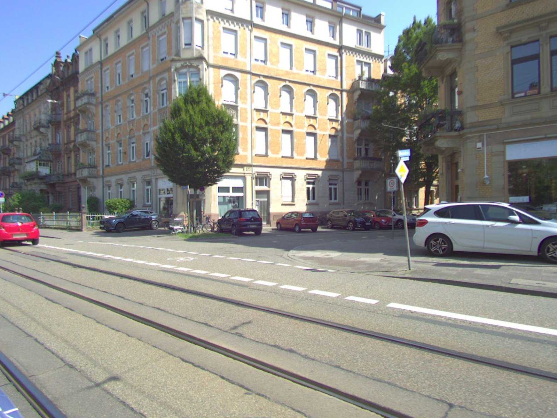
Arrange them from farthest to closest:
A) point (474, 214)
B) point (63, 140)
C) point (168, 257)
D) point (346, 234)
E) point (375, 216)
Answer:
point (63, 140) > point (375, 216) > point (346, 234) > point (168, 257) > point (474, 214)

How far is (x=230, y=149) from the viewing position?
20797 millimetres

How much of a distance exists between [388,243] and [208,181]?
11368mm

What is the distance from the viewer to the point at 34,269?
866 centimetres

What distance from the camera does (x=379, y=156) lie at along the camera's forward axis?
119 feet

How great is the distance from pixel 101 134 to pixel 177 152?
20763 millimetres

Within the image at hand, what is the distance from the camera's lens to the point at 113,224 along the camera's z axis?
23086 millimetres

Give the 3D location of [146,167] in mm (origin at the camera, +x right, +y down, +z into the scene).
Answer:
(-11686, -3597, 30022)

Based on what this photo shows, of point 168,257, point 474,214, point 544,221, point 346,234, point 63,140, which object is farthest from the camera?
point 63,140

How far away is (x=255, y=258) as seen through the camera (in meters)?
11.1

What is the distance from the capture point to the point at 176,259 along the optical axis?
10.6 metres

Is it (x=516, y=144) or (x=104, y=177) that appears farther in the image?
(x=104, y=177)

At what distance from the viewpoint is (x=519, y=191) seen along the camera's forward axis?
1374cm

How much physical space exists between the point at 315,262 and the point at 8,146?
67942 millimetres

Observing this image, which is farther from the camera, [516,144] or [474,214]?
[516,144]

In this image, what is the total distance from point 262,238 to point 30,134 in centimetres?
4875

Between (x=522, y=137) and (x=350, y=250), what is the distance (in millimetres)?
7767

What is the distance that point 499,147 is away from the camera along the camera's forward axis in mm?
14076

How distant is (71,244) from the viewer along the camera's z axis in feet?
53.4

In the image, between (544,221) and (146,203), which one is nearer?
(544,221)

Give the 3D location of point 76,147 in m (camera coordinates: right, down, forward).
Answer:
(-23.76, -6.99, 39.40)

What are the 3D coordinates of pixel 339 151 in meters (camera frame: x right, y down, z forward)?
(5.77, -5.40, 33.66)

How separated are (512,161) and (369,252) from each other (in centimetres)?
684
